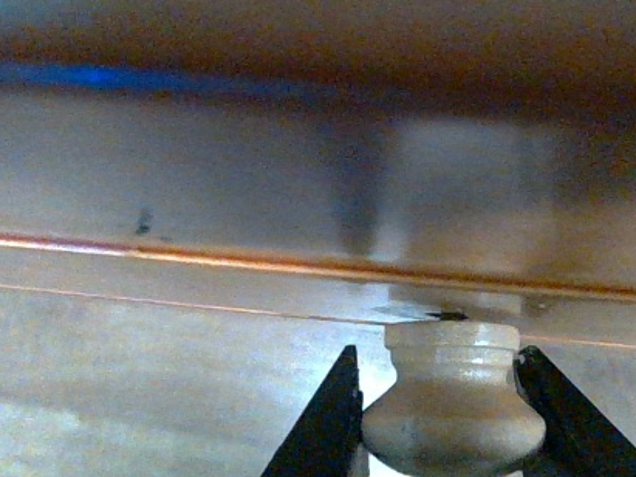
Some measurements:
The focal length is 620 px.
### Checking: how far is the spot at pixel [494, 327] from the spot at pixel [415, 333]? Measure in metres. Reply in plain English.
A straight line from the spot at pixel [494, 327] to the spot at pixel [415, 333] would be 0.011 meters long.

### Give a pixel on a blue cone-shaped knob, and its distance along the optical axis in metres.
There isn't a blue cone-shaped knob in this view.

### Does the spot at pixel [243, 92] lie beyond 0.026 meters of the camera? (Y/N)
Y

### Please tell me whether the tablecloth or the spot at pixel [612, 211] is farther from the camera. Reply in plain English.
I can't tell, because I don't see any tablecloth.

